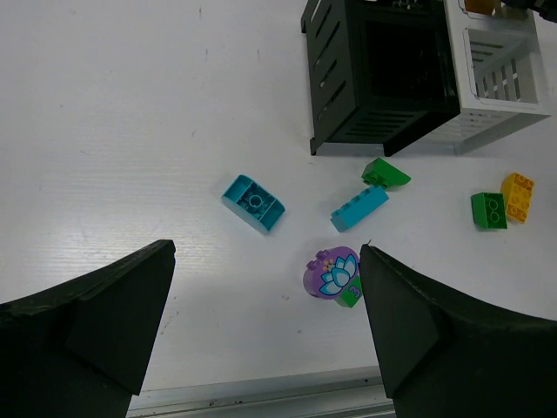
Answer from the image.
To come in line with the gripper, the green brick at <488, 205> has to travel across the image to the left.
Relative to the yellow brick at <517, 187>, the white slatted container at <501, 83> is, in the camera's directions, 6.8 centimeters left, 11.2 centimeters up and 7.2 centimeters back.
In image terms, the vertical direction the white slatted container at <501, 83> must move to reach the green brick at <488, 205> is down.
